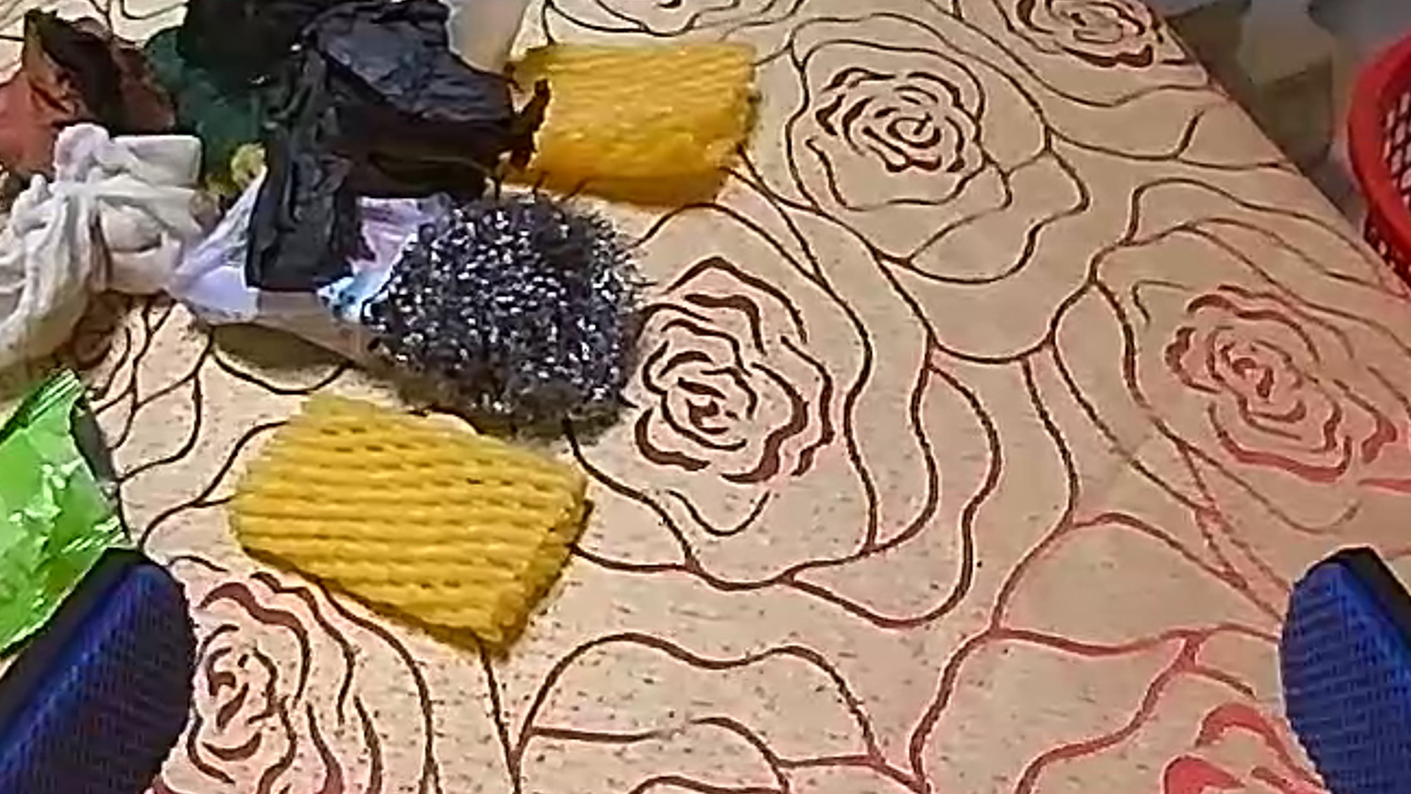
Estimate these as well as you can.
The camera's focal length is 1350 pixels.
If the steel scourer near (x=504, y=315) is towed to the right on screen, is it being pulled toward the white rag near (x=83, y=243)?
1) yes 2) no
2

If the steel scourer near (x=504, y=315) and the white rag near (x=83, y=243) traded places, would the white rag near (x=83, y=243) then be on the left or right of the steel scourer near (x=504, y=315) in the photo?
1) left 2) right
2

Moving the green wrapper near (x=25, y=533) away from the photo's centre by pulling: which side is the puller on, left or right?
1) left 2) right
1

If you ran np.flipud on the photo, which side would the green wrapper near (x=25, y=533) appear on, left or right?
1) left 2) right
1

